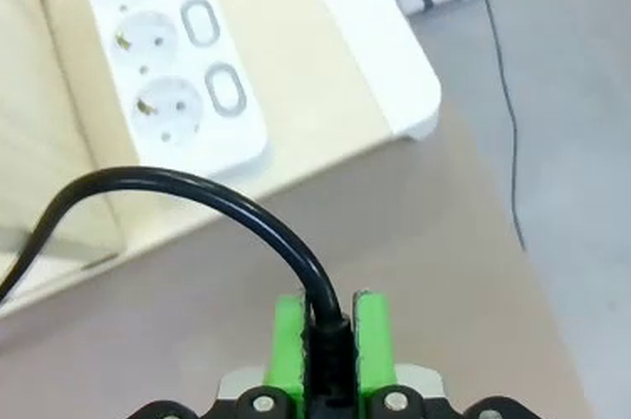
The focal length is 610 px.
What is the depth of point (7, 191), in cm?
19.4
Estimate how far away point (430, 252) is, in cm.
39.2
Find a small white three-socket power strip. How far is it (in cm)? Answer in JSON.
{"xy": [173, 39], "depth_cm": 31.6}
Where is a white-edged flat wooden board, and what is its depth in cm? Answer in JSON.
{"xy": [341, 5], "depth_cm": 36.4}
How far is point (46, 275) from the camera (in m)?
0.32
